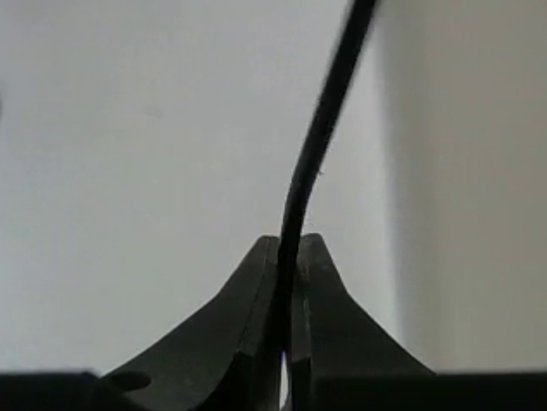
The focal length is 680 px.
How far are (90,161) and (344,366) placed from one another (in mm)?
341

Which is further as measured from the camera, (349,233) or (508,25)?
(349,233)

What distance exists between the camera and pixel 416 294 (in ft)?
2.12

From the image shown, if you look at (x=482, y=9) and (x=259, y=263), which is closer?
(x=259, y=263)

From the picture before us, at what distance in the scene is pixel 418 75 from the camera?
58.9cm

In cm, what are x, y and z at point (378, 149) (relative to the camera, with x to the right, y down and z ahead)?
(8.8, -4.7, 56.6)

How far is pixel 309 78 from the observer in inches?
19.72

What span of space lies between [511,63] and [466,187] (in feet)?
0.41

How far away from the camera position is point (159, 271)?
1.460 feet

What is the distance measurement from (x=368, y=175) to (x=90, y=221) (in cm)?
24.2

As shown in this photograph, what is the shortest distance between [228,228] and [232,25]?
0.14 meters

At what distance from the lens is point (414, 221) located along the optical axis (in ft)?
2.05

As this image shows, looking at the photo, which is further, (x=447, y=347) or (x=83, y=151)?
(x=447, y=347)

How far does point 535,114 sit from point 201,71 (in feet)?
0.87

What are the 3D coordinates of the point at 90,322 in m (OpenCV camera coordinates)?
(-0.108, 0.069, 0.418)

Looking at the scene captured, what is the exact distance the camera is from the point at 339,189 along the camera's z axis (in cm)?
54.5

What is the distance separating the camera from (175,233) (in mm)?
447

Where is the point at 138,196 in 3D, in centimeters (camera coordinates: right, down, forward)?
(-8.2, -0.6, 42.4)

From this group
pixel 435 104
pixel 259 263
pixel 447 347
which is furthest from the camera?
pixel 447 347

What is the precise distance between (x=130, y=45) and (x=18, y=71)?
0.223ft

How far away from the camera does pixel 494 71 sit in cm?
53.1

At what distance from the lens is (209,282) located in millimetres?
474

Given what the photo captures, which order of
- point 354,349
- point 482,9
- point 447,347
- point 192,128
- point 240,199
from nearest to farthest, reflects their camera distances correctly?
point 354,349, point 192,128, point 240,199, point 482,9, point 447,347
